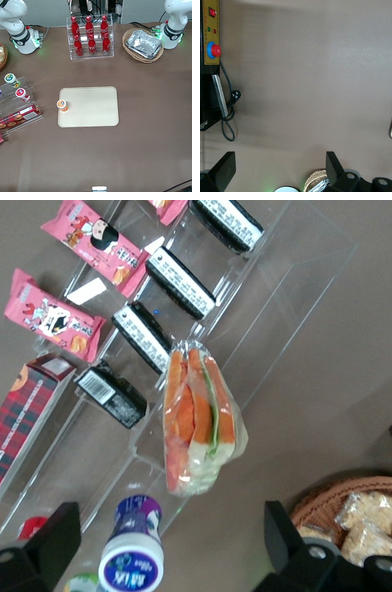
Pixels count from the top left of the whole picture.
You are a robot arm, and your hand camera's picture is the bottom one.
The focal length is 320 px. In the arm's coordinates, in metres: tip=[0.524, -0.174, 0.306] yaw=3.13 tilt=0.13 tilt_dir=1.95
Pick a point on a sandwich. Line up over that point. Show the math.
Sandwich: pixel (200, 416)
Going straight down, the gripper lands at: (176, 445)
Gap right in the image ~ 0.018 m
Gap up in the image ~ 0.020 m
Image right, in the arm's axes = (cos(yaw), sin(yaw)) = (cos(3.13), sin(3.13)) = (-1.000, 0.012)
Image up, in the arm's axes = (-sin(yaw), cos(yaw)) = (-0.012, -1.000)
Move = gap right * image right + gap up * image up = 0.018 * (-1.000, 0.012) + 0.020 * (-0.012, -1.000) = (-0.018, -0.020) m
Target = tip + move = (0.524, -0.174) + (-0.018, -0.020) = (0.506, -0.194) m
Length of the move = sqrt((-0.018)**2 + (-0.020)**2) = 0.027 m
Already lined up (within 0.02 m)? 0.027 >= 0.02, so no
